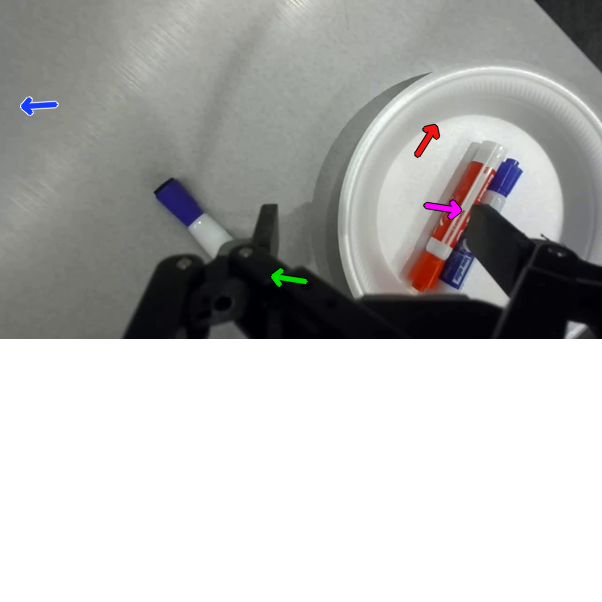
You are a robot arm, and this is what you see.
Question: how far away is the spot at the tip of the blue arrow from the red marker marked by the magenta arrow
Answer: around 12.0 in

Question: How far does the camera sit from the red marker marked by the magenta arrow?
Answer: around 10.0 in

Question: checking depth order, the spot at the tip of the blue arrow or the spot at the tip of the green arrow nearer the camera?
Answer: the spot at the tip of the green arrow

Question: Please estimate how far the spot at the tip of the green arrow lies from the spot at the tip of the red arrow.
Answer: around 8.1 in

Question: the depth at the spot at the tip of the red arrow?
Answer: around 10.3 in

